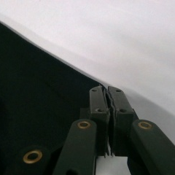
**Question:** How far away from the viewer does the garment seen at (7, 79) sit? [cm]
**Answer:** 16 centimetres, roughly.

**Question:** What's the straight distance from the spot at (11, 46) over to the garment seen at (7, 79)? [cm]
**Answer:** It comes to 4 centimetres.

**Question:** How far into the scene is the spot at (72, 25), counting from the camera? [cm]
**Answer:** Roughly 17 centimetres from the viewpoint.

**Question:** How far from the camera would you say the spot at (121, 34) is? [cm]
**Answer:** The camera is 15 centimetres from the spot at (121, 34).

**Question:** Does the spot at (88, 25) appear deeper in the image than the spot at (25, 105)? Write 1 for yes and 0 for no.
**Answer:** 1

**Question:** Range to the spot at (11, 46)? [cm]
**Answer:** About 17 centimetres.

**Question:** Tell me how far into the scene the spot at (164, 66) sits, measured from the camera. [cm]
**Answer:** Depth: 12 centimetres.

